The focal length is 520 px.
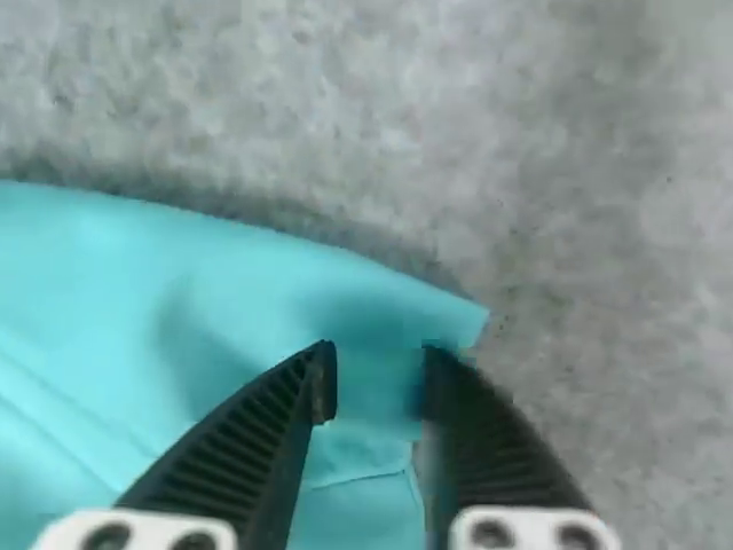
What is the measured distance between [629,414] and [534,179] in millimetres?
78

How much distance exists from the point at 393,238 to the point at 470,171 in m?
0.027

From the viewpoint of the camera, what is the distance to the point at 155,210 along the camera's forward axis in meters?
0.125

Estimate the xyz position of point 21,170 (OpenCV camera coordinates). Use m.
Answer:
(-0.080, -0.024, 0.123)

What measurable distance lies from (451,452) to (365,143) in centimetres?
7.7

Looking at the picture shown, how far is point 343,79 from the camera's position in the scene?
0.128 m

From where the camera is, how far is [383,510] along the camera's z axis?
141mm

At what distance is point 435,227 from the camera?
0.138 meters

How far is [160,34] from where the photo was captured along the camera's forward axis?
12.1 centimetres

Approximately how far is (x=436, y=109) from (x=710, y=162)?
0.080m

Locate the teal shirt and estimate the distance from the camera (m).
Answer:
(206, 309), 0.128 m

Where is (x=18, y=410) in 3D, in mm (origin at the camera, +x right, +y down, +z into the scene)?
(-84, 34, 128)

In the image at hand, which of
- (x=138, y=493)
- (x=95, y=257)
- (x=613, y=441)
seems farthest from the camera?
(x=613, y=441)

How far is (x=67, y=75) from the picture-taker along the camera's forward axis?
0.120m

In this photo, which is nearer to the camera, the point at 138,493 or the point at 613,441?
the point at 138,493

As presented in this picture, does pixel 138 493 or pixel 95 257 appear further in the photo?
pixel 95 257

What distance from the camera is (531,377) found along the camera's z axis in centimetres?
15.1

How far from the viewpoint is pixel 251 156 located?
0.128m
